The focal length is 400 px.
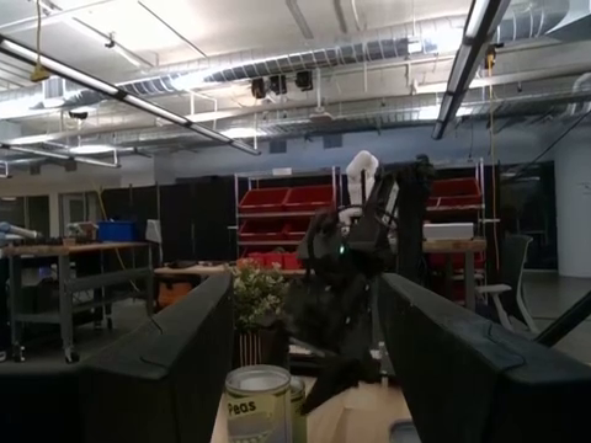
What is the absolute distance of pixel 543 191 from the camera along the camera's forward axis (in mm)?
4601

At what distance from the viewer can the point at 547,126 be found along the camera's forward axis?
4697 mm

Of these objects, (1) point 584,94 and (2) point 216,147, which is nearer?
(1) point 584,94

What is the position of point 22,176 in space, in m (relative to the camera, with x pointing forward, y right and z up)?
(4.853, -3.447, 0.568)

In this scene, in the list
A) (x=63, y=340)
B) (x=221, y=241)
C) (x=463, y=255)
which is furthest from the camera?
(x=221, y=241)

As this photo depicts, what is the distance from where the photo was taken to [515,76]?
3.751 meters

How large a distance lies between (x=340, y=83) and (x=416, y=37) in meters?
1.178

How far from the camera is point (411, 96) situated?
4493mm

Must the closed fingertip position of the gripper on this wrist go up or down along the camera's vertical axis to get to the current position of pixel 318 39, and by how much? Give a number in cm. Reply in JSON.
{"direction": "up", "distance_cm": 154.2}

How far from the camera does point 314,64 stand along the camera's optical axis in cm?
346.1

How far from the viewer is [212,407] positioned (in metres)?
0.081

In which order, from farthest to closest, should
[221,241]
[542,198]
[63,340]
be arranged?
[542,198] > [221,241] > [63,340]

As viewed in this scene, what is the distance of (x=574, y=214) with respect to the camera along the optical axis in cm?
448.0

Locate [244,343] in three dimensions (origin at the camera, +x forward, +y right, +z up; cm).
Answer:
(67.7, -8.8, -21.0)

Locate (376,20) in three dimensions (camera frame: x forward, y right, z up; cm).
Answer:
(329.4, 65.6, 164.8)

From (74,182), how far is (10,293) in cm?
194.0

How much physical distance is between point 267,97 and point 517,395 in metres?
4.558

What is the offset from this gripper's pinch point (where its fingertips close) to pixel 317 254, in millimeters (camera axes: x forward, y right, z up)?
(413, 22, -22)

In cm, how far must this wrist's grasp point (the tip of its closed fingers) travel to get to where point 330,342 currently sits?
39.7

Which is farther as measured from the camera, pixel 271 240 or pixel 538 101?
pixel 538 101

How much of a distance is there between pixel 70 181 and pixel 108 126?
2.884ft

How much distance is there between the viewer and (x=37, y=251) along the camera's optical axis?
3.229 m

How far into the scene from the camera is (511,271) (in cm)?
274.4

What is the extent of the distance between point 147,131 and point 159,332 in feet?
17.500

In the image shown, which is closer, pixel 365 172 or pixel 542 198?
pixel 365 172

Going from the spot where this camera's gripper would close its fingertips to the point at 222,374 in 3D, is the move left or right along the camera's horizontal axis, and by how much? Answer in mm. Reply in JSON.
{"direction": "left", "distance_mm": 22}

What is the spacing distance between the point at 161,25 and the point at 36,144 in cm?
282.1
